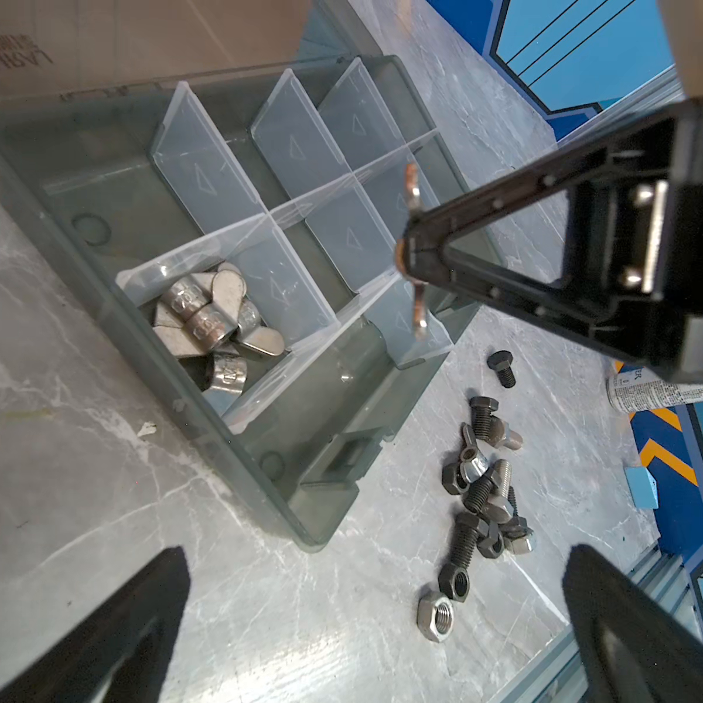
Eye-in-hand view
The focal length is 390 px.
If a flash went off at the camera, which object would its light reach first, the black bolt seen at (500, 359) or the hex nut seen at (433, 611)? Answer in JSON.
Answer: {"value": "the hex nut"}
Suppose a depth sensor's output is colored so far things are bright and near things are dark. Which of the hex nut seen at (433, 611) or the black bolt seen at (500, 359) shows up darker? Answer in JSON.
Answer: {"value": "the hex nut"}
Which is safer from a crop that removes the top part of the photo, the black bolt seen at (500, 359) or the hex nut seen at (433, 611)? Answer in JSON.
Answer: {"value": "the hex nut"}
